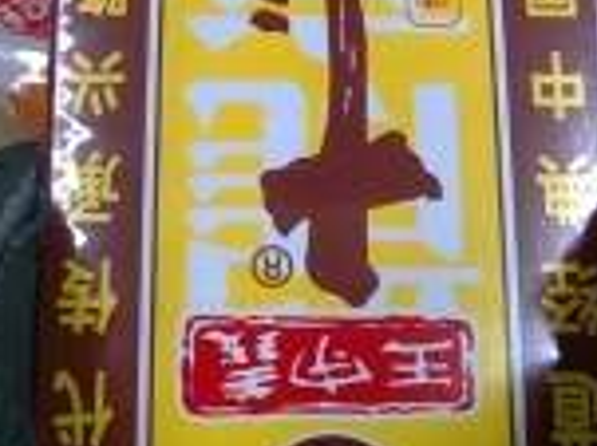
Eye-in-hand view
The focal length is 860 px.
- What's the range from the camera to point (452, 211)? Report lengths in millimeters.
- Roughly 79 millimeters from the viewpoint.
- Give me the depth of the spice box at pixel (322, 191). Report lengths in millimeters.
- About 79 millimeters from the camera.
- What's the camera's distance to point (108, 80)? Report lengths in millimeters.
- It's roughly 79 millimeters from the lens.
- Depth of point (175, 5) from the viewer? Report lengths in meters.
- Around 0.080 meters.
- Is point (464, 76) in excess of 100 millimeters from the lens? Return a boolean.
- false
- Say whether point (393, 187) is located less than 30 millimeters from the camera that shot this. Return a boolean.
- false
